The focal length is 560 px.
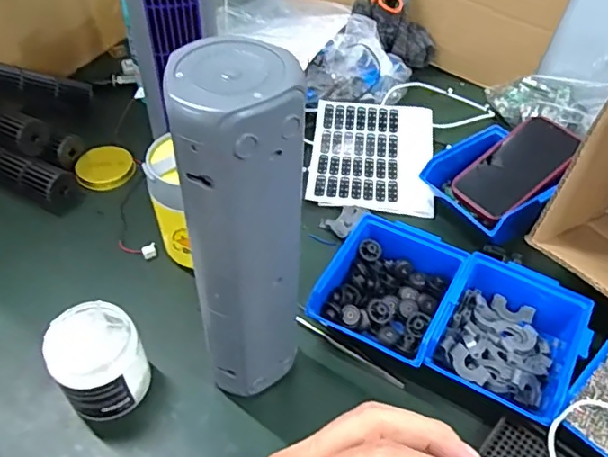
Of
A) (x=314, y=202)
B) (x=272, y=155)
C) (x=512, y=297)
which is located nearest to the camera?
(x=272, y=155)

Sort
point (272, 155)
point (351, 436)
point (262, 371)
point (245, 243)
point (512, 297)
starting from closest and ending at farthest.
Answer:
point (351, 436) → point (272, 155) → point (245, 243) → point (262, 371) → point (512, 297)

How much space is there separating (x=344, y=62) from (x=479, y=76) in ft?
0.819

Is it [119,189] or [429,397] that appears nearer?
[429,397]

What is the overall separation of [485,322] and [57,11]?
713 mm

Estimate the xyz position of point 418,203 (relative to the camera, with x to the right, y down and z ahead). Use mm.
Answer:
(141, -30, 685)

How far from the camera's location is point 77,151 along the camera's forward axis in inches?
28.65

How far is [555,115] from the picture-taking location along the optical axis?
0.780 meters

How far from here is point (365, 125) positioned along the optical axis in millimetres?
776

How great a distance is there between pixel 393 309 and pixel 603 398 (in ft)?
0.658

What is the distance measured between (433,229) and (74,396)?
43.2 centimetres

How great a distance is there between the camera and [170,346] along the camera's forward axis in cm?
55.5

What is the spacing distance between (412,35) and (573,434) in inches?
23.98

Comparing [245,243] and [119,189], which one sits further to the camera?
[119,189]

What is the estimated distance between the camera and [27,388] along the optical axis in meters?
0.528

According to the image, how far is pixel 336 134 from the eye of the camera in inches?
30.30

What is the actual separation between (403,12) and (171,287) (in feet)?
1.731

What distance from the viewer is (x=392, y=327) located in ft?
1.807

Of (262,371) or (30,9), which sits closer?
(262,371)

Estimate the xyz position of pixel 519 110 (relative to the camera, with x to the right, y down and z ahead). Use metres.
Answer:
(0.303, -0.166, 0.784)

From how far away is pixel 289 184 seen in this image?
35.9cm

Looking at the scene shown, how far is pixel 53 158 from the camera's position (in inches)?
28.35

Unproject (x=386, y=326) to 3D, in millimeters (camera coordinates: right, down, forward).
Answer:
(82, 97, 553)
